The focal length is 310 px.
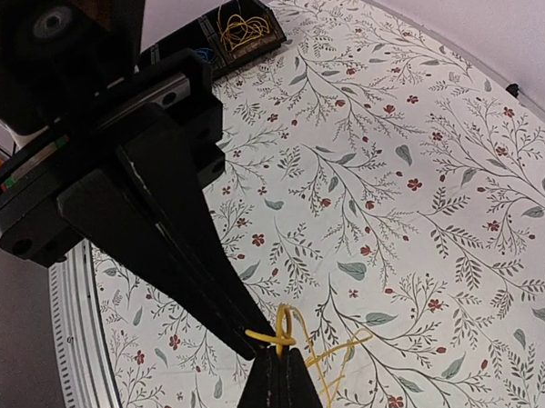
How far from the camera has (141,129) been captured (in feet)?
0.289

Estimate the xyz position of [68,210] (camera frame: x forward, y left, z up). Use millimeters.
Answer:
(76, 59, -2)

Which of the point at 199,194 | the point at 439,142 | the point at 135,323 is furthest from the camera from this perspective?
the point at 135,323

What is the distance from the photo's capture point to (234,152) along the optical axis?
1.506 ft

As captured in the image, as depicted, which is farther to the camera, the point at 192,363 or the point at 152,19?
the point at 152,19

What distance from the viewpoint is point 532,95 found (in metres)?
0.335

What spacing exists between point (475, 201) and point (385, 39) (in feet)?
1.112

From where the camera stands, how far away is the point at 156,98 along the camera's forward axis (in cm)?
10.3

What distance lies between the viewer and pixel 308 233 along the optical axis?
1.182 ft

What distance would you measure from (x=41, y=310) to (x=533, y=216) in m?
0.786

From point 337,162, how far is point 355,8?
0.402 m

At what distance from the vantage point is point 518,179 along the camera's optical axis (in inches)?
11.60

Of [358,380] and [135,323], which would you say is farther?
[135,323]

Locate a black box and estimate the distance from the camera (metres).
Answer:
[242, 32], 0.575 metres

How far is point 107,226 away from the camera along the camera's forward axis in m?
0.080

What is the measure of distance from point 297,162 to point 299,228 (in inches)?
3.80

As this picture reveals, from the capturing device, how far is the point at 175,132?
0.093 m

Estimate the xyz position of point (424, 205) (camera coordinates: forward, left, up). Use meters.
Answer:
(0.326, -0.174, -0.002)
